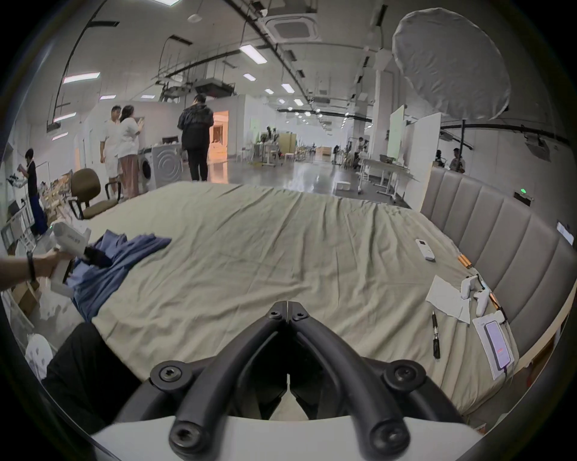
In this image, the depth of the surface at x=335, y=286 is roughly 38.5 cm.
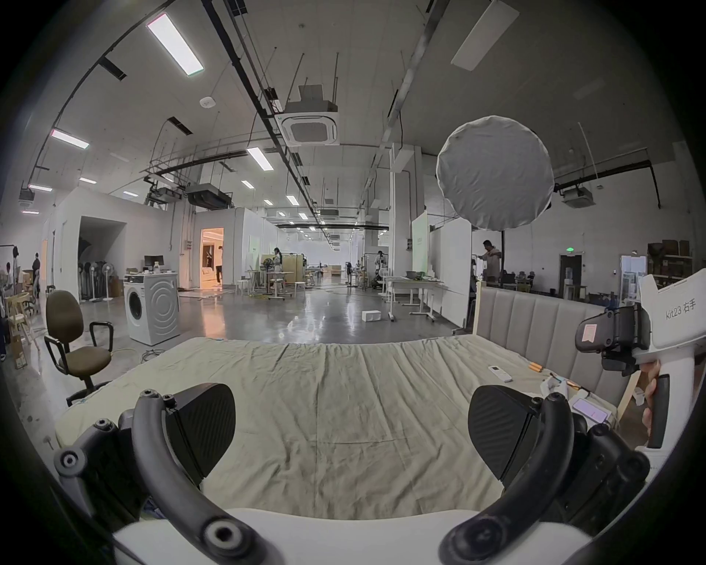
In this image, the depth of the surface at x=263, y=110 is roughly 254.7 cm.
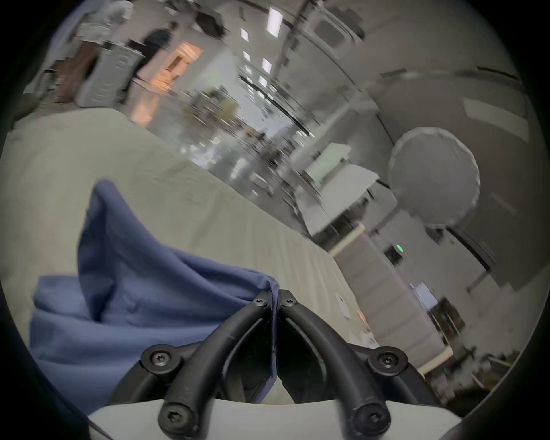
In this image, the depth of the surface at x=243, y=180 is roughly 295.4 cm.
